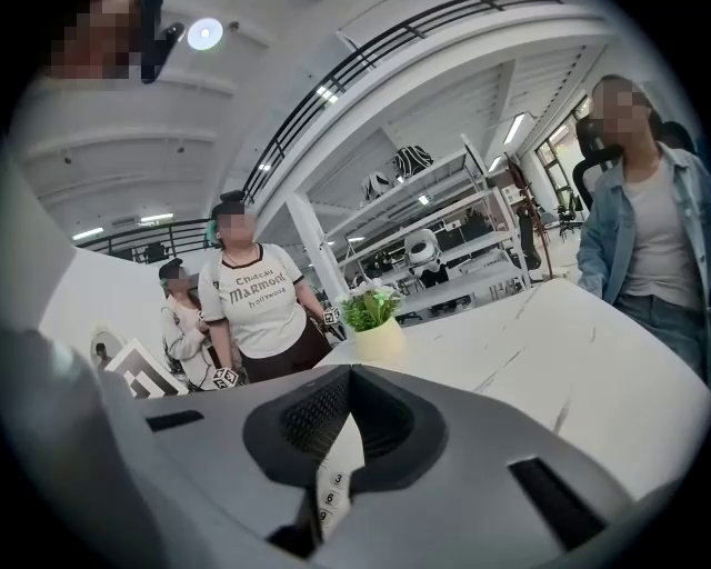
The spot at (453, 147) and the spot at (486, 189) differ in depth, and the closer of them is the spot at (486, 189).
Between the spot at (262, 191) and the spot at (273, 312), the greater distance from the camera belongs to the spot at (262, 191).
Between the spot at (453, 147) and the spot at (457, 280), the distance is 2.8 meters.
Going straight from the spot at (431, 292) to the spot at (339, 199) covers 2.7 meters.
